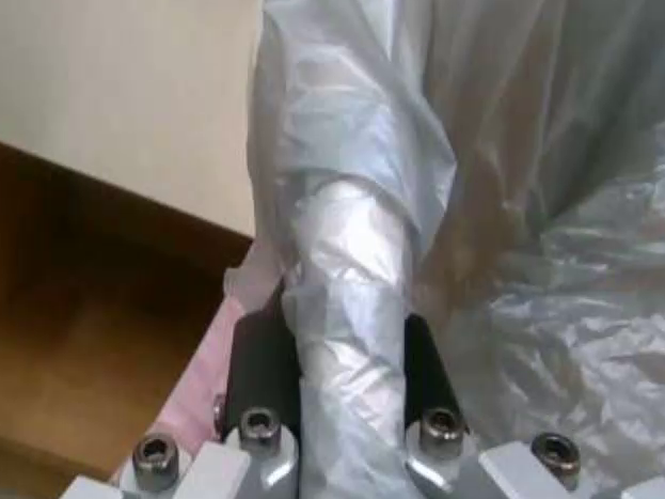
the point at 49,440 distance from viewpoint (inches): 17.1
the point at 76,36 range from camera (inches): 11.8
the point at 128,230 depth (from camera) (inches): 26.3
